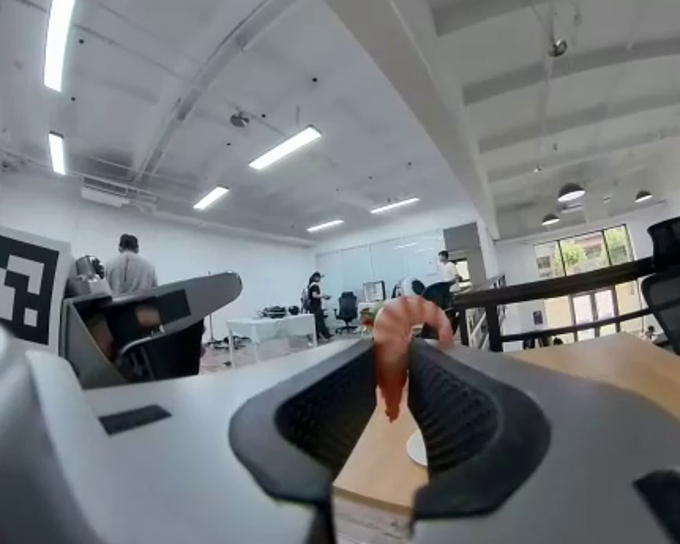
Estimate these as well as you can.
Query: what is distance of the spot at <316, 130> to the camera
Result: Somewhere near 2.388 meters.
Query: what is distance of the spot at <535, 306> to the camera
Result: Somewhere near 6.204 meters.
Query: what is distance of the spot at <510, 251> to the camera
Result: Somewhere near 5.899 meters.
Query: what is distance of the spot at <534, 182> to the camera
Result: Somewhere near 4.576 meters.
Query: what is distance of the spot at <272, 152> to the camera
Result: Somewhere near 2.782 meters.
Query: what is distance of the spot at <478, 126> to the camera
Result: Somewhere near 3.246 meters.
